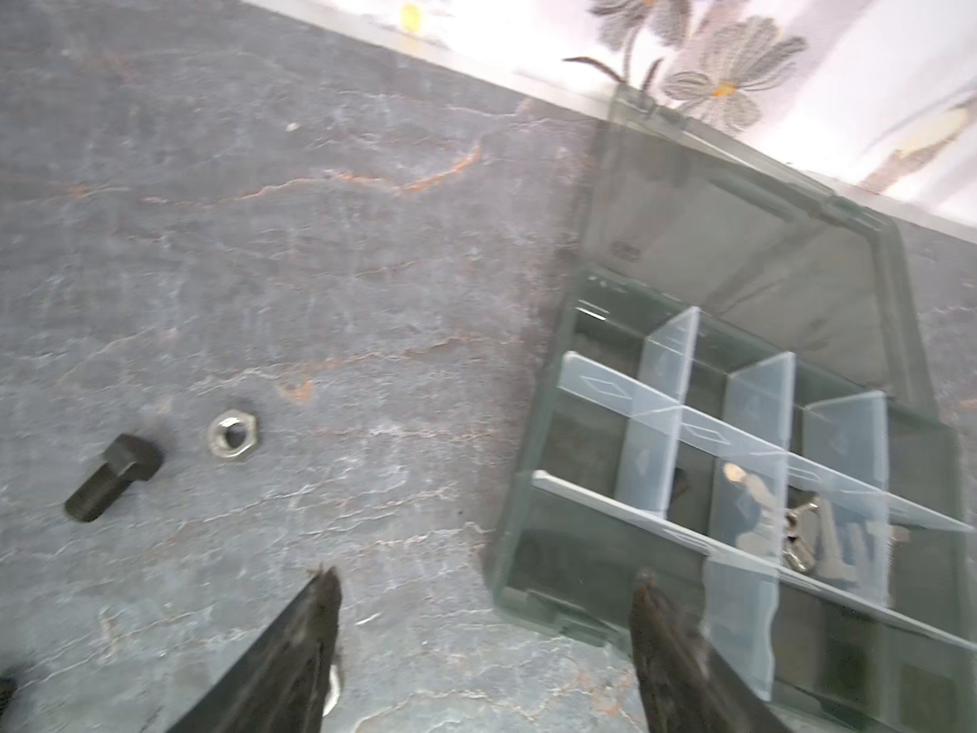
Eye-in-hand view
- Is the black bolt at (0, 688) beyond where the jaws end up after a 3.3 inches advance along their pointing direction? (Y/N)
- N.
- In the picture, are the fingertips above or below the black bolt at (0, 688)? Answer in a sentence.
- In the picture, the fingertips are above the black bolt at (0, 688).
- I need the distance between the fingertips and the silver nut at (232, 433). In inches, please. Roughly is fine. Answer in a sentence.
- I estimate 8 inches.
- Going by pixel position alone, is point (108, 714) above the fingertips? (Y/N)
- N.
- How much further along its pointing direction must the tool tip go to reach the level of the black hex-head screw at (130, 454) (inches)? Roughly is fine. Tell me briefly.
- About 4 inches, forward only.
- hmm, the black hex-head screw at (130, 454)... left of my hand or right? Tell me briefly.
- Left, no doubt.
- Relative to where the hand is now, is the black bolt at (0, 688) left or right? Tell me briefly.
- Left!
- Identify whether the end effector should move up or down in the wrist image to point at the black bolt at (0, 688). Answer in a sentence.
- Head down to aim at the black bolt at (0, 688).
